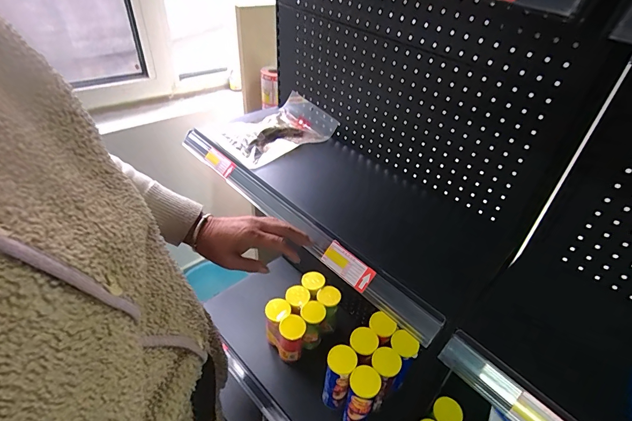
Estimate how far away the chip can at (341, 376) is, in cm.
88.4
